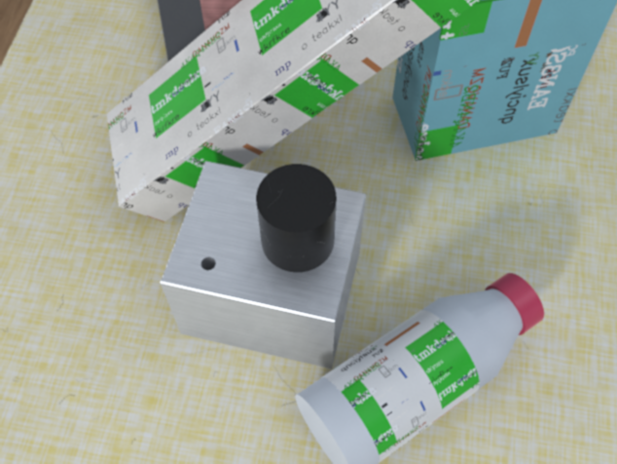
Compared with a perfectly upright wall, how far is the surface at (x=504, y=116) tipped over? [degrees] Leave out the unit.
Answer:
0
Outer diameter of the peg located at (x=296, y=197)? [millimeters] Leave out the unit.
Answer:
35
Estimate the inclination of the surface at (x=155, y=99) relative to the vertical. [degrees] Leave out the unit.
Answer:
51
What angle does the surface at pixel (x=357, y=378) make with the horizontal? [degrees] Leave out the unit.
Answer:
22
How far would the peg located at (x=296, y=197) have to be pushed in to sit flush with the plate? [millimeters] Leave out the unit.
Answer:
39
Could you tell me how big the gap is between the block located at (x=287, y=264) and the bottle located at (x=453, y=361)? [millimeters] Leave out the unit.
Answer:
8
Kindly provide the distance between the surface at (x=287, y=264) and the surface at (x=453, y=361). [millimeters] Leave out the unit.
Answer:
90
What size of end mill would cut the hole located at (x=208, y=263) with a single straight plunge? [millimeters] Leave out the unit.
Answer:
7
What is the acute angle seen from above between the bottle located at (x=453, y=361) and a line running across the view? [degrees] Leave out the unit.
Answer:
35
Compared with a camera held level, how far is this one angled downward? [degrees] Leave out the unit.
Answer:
61
